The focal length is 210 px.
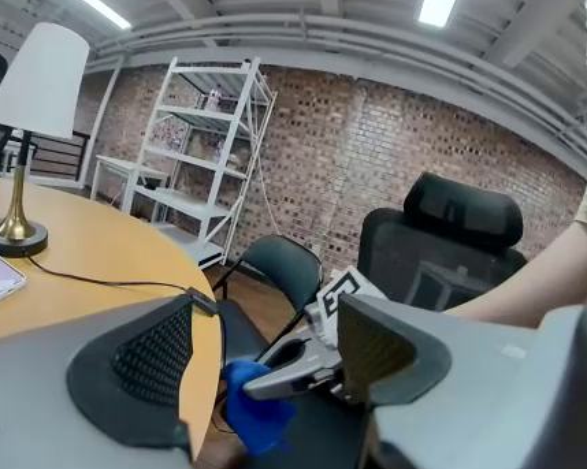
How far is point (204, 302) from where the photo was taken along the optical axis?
303 mm

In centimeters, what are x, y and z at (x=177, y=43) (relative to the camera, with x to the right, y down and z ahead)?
(-157.1, -264.8, 182.7)

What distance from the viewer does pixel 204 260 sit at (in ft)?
5.888

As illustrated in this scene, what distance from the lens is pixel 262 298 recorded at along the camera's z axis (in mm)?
1835

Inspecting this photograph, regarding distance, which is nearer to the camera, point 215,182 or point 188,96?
point 215,182

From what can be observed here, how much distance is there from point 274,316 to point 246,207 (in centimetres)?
108.5

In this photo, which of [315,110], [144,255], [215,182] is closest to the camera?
[144,255]

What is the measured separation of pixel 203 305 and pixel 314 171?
181.2cm

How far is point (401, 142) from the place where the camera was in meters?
1.773

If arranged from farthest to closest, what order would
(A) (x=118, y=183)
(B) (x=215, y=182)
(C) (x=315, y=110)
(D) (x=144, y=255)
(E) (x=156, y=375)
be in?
(A) (x=118, y=183)
(C) (x=315, y=110)
(B) (x=215, y=182)
(D) (x=144, y=255)
(E) (x=156, y=375)

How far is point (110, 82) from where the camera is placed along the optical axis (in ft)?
6.529

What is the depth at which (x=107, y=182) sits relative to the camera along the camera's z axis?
93.67 inches

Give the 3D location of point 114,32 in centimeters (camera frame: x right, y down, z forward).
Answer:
(-266.3, -299.7, 145.9)

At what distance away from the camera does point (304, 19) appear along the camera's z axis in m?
1.227

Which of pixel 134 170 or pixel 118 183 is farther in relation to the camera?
pixel 118 183

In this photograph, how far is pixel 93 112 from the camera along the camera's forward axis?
222.9cm

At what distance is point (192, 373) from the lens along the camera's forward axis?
0.666 ft

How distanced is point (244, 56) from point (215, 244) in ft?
7.422

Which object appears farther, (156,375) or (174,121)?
(174,121)

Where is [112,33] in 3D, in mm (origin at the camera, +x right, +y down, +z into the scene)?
(-2717, -3011, 1478)

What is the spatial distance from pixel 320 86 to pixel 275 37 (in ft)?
2.336

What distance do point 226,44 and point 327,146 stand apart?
196.1cm

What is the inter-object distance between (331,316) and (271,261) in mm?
648
